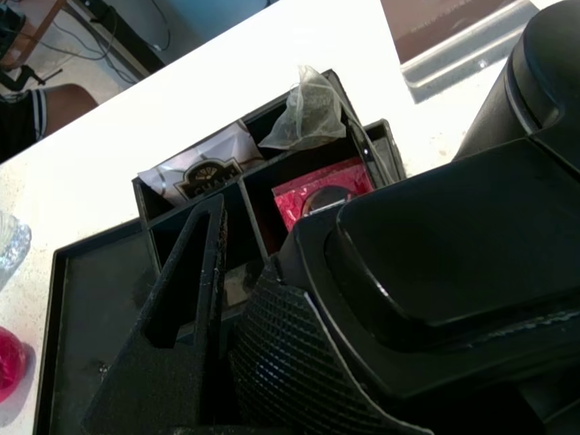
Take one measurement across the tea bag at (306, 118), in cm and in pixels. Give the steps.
True span ≈ 4.1 cm
Opposite edges: (286, 108), (344, 138)
Apparent span = √((344 − 286)² + (138 − 108)²) = 65 px
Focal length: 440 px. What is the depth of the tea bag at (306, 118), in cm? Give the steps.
Depth = focal length × true span / apparent span = 440 × 4.1 / 65 = 27.8 cm
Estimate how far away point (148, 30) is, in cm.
176.8
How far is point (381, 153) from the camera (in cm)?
35.3
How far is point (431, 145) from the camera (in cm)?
34.3
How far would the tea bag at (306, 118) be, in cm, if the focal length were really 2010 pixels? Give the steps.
Depth = focal length × true span / apparent span = 2010 × 4.1 / 65 = 126.8 cm
